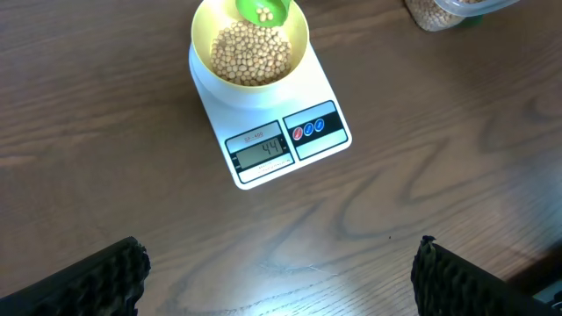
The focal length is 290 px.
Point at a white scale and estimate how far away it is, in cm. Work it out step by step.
Location: (279, 126)
Endpoints: (210, 121), (324, 75)
Size in pixels = sqrt((324 - 210)**2 + (121 - 75)**2) = 123 px
Physical size ~ 15.0 cm
Depth = focal length * physical size / size in pixels = 290 * 15.0 / 123 = 35.4 cm
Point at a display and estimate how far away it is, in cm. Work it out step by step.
Location: (268, 149)
Endpoints: (239, 160), (279, 145)
Size in pixels = sqrt((279 - 239)**2 + (160 - 145)**2) = 43 px
Physical size ~ 5.0 cm
Depth = focal length * physical size / size in pixels = 290 * 5.0 / 43 = 33.7 cm
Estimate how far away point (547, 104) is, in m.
0.409
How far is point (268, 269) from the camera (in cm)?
32.5
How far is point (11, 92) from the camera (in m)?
0.330
